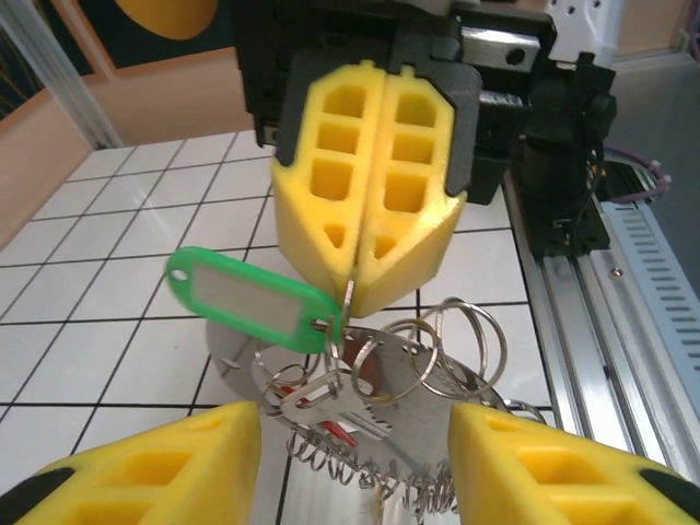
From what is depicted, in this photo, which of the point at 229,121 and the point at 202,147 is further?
the point at 229,121

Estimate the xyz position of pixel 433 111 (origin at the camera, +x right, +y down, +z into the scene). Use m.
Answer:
(0.023, -0.041, 0.115)

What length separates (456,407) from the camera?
3.48 inches

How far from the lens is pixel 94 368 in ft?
1.429

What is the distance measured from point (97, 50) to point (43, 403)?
618mm

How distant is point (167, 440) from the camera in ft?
0.239

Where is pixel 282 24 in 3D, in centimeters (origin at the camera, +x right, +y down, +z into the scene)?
(-2.0, -7.3, 13.1)

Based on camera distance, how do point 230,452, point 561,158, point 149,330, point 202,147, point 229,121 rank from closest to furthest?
point 230,452
point 561,158
point 149,330
point 202,147
point 229,121

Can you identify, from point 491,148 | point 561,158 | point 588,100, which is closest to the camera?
point 491,148

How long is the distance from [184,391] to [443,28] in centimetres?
37.3

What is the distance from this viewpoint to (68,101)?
2.587 feet

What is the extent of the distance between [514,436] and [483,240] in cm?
39.7

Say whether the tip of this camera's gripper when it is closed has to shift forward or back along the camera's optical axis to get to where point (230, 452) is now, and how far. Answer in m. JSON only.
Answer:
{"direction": "back", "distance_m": 0.019}

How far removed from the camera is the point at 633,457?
6.7 cm

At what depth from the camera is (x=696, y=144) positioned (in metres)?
0.485

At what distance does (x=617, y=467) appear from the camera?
0.064m

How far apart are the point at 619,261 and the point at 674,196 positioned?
0.116m

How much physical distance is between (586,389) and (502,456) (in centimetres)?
30.7

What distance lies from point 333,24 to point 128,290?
1.528 feet

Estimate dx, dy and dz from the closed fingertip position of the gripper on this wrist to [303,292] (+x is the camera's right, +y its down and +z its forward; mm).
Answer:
(-12, -28, 6)

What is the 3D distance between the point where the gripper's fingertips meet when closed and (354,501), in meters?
0.248

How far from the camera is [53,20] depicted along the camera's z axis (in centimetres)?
71.3

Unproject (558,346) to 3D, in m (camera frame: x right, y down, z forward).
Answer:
(0.176, 0.068, 0.360)

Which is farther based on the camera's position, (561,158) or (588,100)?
(561,158)

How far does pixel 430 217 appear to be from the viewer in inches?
4.18

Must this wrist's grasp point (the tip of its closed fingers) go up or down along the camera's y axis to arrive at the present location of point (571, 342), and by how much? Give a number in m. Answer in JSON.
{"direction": "down", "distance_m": 0.030}

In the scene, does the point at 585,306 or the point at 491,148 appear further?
the point at 585,306
